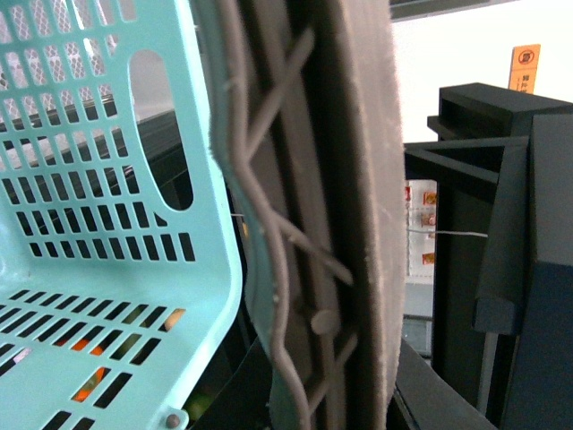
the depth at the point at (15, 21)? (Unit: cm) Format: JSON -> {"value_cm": 22.1}
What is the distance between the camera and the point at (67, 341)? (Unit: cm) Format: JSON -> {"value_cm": 23.9}
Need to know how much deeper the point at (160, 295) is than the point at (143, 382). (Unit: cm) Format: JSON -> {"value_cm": 6.2}
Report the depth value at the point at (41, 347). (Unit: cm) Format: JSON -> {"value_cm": 23.8}
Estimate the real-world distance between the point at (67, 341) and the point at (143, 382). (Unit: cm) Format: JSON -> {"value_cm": 7.7}
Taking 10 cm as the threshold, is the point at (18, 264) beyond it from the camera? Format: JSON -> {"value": true}
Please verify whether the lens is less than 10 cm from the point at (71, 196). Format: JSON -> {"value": false}
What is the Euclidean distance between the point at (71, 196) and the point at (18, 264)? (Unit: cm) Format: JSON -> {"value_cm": 9.2}
